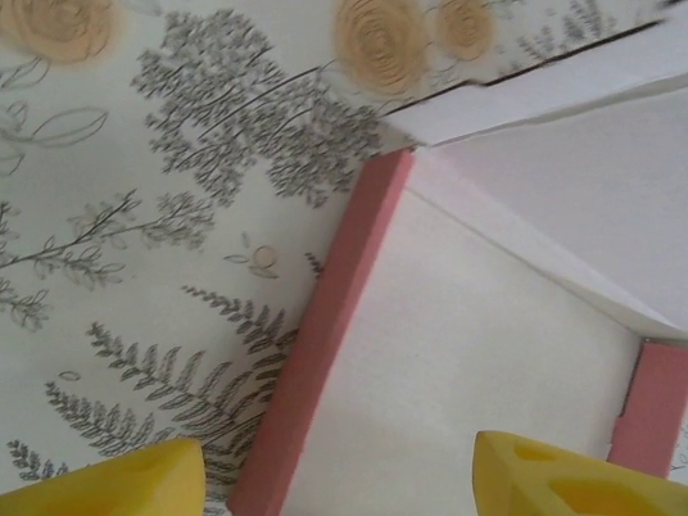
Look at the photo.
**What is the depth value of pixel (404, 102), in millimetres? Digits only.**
192

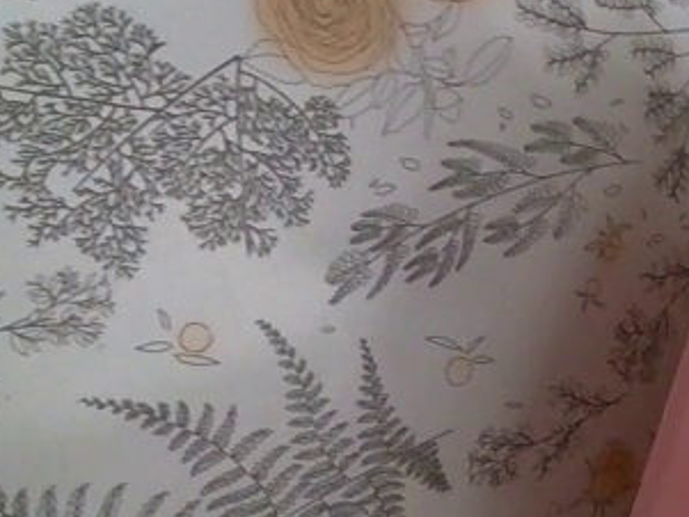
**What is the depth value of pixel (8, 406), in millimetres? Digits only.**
199

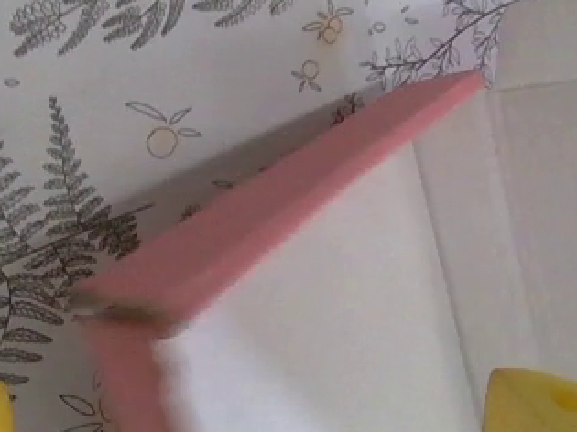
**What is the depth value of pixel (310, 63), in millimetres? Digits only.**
207

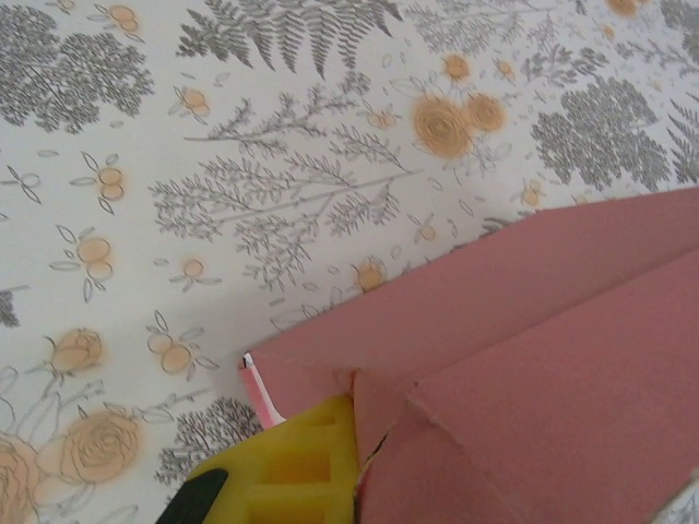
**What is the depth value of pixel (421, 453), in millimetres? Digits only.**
69

